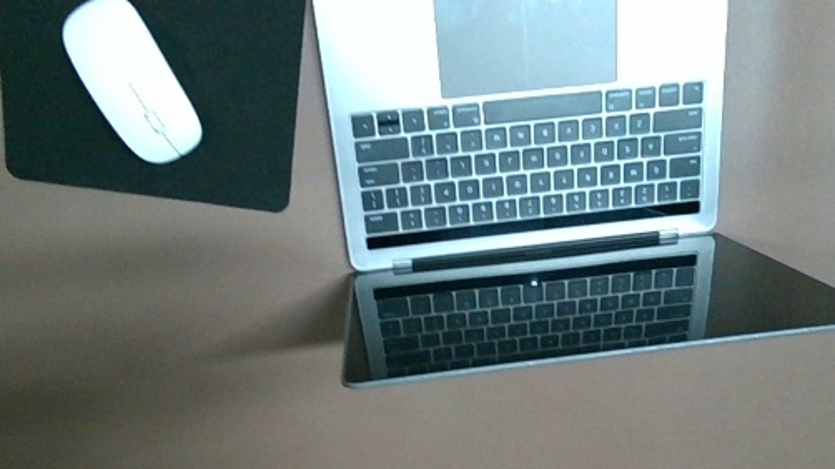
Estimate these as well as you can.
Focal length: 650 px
Prompt: how far is it the black mousepad at (227, 30) to the laptop at (526, 112)
(Unit: centimeters) Roughly is fine. Return JSON.
Response: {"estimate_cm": 22}

Prompt: Measure the width of the white mouse at (118, 62) from the image. (Unit: centimeters) Roughly is fine. Return JSON.
Response: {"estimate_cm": 6}

Prompt: Quick one: depth of the white mouse at (118, 62) in centimeters? Roughly is fine. Return JSON.
Response: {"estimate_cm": 43}

